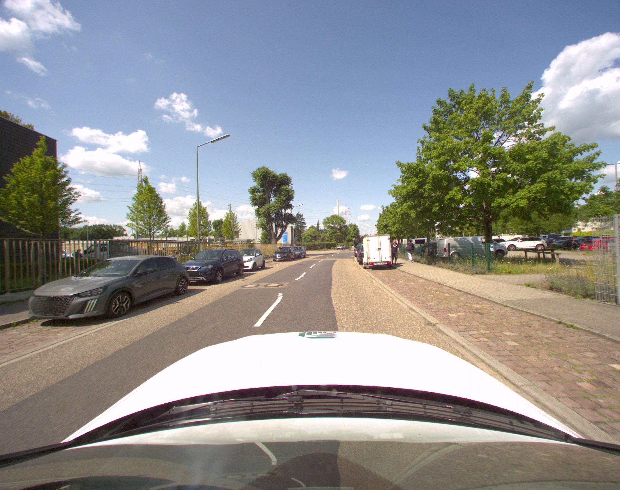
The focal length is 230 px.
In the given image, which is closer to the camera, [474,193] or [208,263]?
[208,263]

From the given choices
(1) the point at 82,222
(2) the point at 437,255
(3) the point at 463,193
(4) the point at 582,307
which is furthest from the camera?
(2) the point at 437,255

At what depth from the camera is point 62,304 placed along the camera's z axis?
4.98 meters

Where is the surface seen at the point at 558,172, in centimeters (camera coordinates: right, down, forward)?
(1044, -301, 993)

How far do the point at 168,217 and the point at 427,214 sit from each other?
53.6 feet

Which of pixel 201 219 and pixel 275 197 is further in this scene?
pixel 275 197

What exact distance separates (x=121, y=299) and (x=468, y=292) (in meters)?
9.29

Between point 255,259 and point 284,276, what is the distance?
16.1 feet

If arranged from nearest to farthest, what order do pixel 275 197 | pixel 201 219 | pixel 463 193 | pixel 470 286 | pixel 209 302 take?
pixel 209 302 → pixel 470 286 → pixel 463 193 → pixel 201 219 → pixel 275 197

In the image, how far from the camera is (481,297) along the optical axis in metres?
6.05

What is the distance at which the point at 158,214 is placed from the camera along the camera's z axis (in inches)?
544

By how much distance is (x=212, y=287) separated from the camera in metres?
9.64

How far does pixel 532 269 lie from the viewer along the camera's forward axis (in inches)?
396

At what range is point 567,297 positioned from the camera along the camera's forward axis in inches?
218

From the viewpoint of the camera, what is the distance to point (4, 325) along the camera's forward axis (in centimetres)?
494

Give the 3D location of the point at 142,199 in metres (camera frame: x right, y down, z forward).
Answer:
(-9.94, -2.52, 13.46)

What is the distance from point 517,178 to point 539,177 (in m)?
0.70

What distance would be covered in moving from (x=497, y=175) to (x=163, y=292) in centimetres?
1413

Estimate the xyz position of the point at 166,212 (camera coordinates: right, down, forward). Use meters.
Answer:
(-9.30, -1.91, 14.56)

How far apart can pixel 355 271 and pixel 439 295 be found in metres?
7.04

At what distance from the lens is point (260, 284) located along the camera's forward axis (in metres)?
9.49

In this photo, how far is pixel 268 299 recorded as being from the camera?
679 cm

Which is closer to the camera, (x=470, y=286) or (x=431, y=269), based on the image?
(x=470, y=286)
